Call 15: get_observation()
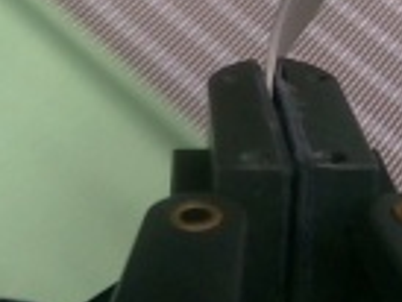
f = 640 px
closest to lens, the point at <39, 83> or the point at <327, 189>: point at <327, 189>
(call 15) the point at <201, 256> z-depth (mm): 68
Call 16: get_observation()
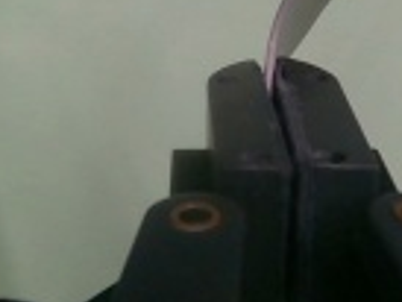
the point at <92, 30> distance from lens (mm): 220
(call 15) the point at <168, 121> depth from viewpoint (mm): 168
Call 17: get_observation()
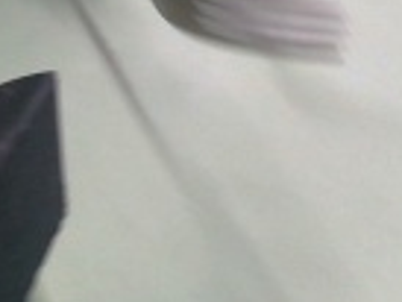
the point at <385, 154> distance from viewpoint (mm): 208
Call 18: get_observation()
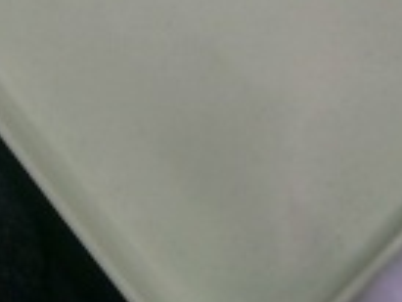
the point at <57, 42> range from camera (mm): 223
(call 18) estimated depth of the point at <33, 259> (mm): 202
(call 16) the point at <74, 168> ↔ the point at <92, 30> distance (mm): 50
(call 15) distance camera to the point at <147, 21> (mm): 184
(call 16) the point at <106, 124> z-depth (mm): 206
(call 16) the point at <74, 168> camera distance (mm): 202
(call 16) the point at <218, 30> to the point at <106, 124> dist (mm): 49
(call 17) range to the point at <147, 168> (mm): 219
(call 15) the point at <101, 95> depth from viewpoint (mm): 173
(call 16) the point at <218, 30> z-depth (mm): 216
